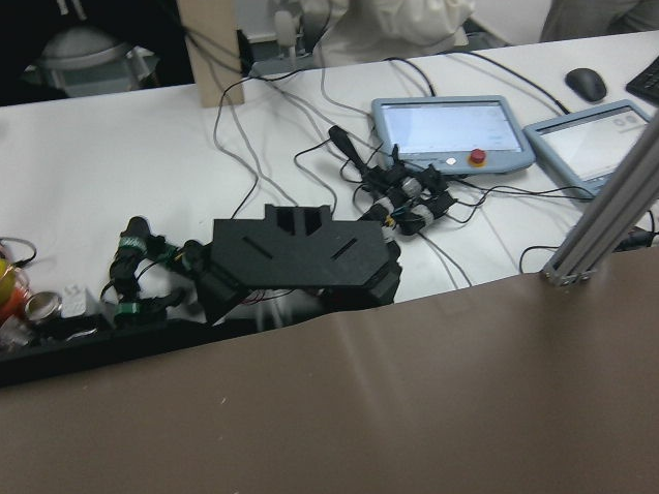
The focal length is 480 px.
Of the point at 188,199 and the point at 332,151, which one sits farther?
the point at 332,151

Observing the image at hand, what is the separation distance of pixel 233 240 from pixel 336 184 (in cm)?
32.1

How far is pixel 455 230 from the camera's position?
34.02 inches

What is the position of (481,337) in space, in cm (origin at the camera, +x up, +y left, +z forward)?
(-11.8, -19.9, 62.7)

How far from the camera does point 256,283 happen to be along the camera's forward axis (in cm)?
61.7

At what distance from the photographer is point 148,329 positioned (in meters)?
0.562

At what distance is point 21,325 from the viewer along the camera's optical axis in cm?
64.4

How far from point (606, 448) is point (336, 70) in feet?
3.043

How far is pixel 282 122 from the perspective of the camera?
102.1cm

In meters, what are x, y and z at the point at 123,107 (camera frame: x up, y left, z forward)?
(0.297, 0.438, 1.027)

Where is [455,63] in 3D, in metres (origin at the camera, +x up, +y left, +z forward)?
(0.449, -0.309, 1.179)

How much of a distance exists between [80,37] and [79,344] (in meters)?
0.974

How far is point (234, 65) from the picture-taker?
96.3cm

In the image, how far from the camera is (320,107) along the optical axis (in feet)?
3.457

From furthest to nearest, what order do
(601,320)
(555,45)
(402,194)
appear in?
(555,45), (402,194), (601,320)

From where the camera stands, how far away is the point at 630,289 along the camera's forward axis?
684 millimetres

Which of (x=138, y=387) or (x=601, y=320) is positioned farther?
(x=601, y=320)

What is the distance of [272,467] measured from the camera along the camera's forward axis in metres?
0.523

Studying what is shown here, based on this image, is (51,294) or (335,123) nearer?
(51,294)

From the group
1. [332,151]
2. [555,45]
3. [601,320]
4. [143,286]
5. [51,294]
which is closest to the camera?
[601,320]

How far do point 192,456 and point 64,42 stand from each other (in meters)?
1.109

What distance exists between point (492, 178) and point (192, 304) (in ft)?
2.004

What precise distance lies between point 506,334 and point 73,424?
53.4 centimetres
